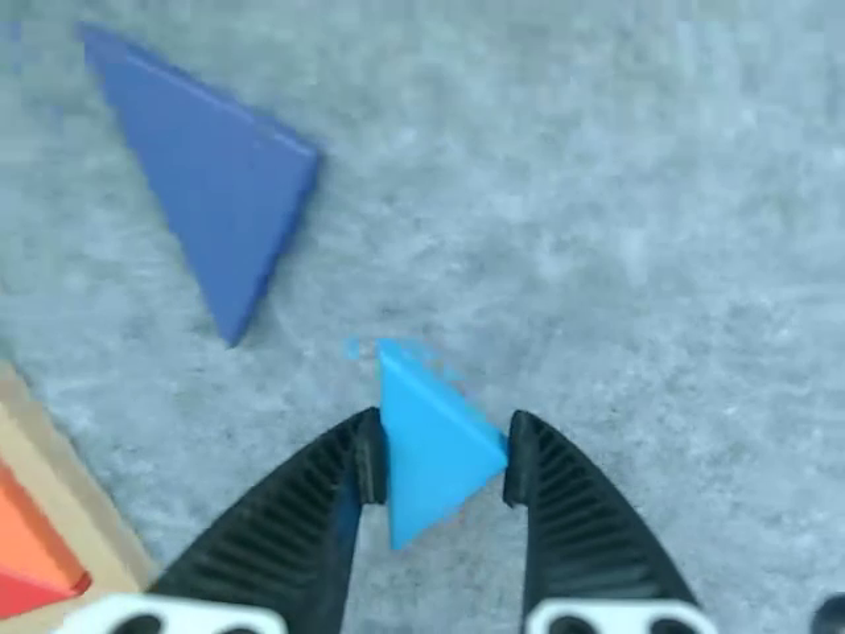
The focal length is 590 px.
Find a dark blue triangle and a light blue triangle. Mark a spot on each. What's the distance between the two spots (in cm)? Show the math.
Dark blue triangle: at (230, 175), depth ≈ 11.3 cm
Light blue triangle: at (444, 449), depth ≈ 12.4 cm
Offset in the image plane ≈ 6.8 cm
Depth offset = 12.4 − 11.3 = 1.1 cm
Distance = √(offset in the image plane² + depth offset²) = √(6.8² + 1.1²) = 6.9 cm
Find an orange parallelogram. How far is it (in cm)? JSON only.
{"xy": [42, 573], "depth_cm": 14.9}
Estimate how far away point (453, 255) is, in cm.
12.7
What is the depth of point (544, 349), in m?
0.134
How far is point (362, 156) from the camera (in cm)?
12.0
